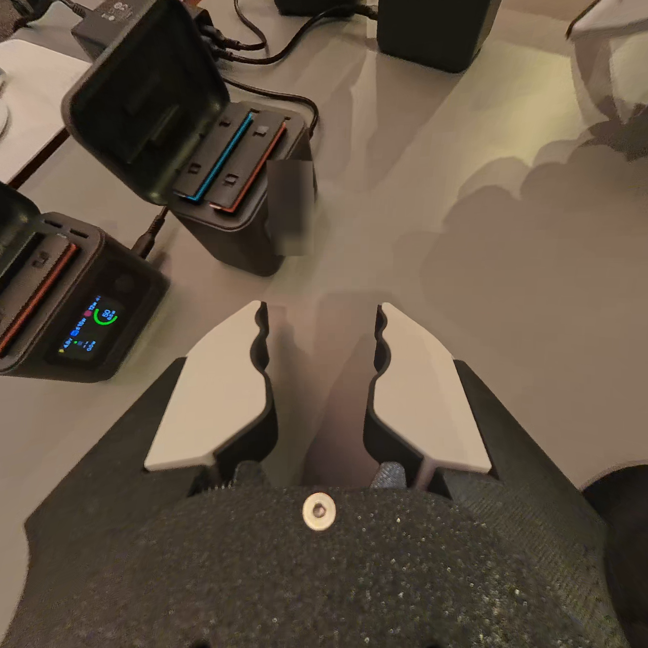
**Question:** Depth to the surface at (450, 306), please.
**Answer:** Depth: 0.151 m.

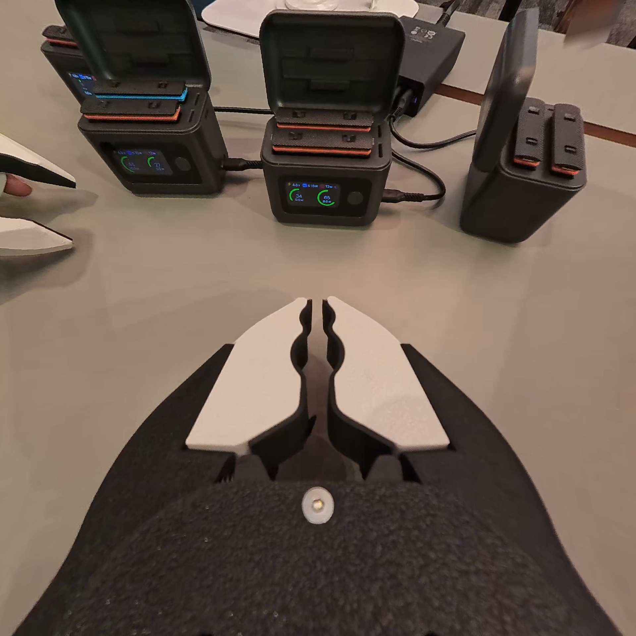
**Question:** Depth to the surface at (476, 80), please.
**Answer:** Depth: 0.268 m.

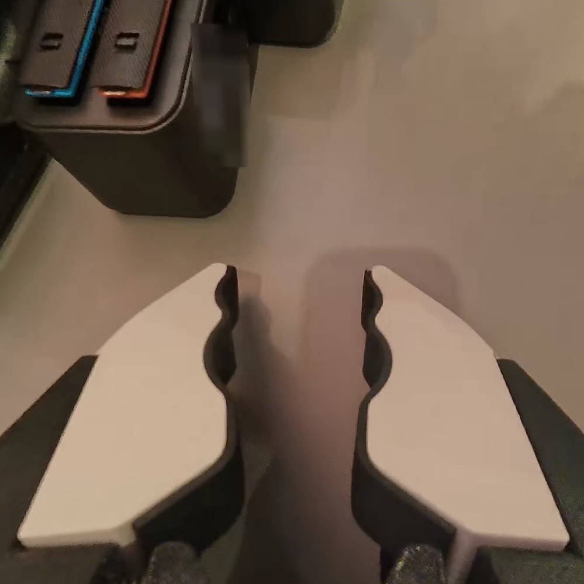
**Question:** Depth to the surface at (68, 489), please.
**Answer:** Depth: 0.067 m.

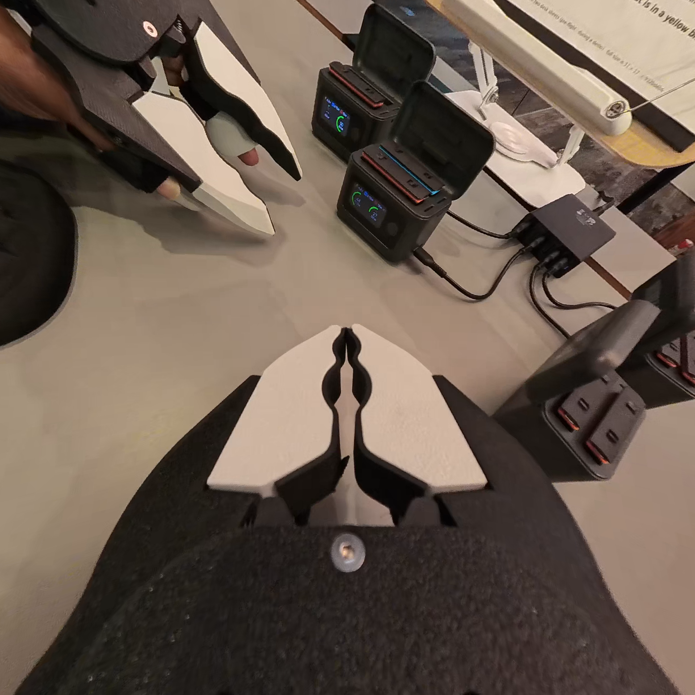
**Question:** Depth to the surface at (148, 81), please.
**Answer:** Depth: 0.147 m.

